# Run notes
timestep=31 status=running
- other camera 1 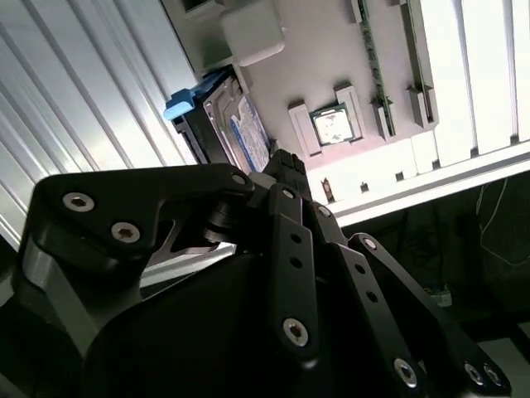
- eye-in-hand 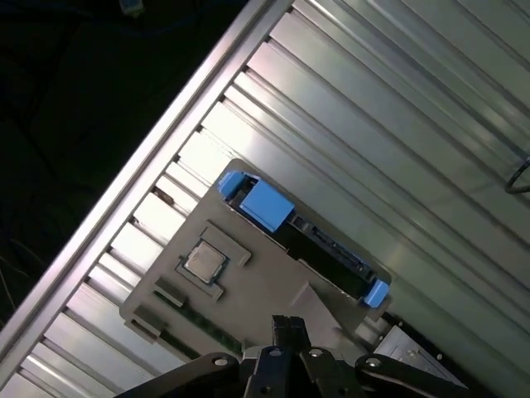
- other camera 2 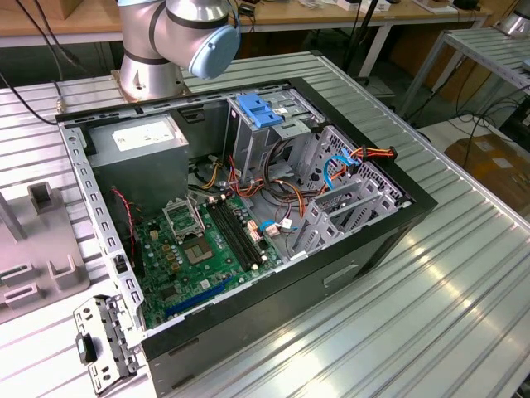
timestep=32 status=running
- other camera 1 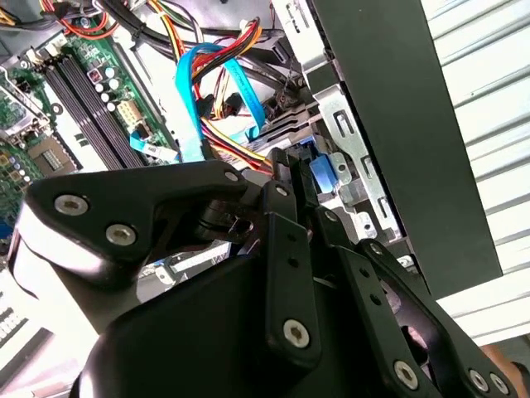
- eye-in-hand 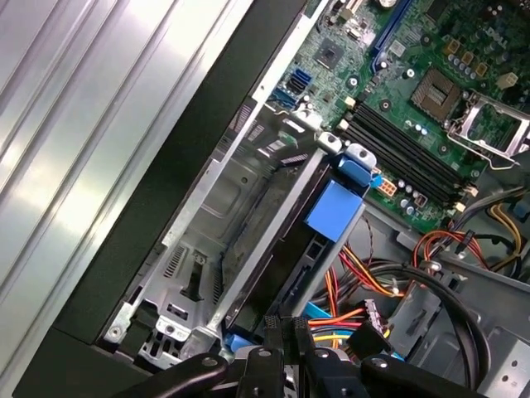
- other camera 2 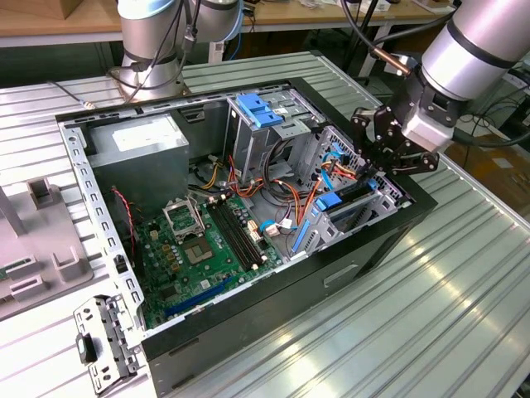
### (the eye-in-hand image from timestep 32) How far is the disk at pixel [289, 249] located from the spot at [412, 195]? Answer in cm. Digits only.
19.9

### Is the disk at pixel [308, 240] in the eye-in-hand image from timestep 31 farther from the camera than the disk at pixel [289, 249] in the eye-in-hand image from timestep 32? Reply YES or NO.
YES

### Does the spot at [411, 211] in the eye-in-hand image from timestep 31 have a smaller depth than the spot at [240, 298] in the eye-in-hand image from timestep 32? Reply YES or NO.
NO

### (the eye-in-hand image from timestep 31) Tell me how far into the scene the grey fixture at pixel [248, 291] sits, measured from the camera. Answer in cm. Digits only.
34.6

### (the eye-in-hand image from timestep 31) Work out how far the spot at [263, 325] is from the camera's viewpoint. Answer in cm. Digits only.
34.8

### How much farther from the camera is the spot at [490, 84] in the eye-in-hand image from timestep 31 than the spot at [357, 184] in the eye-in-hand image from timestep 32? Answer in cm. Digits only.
19.0

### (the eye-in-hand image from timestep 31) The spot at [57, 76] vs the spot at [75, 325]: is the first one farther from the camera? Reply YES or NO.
YES

